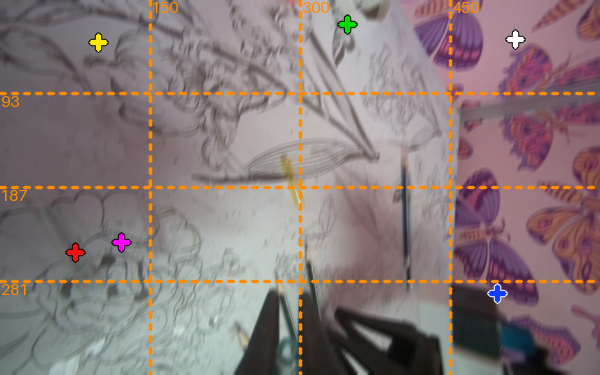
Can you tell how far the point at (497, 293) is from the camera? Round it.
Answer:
22 inches.
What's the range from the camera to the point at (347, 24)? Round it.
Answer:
11 inches.
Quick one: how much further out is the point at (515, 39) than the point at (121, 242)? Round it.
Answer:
13 inches.
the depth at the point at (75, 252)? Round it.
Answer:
4 inches.
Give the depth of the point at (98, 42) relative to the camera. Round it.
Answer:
5 inches.
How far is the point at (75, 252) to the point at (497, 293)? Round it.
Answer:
32 inches.
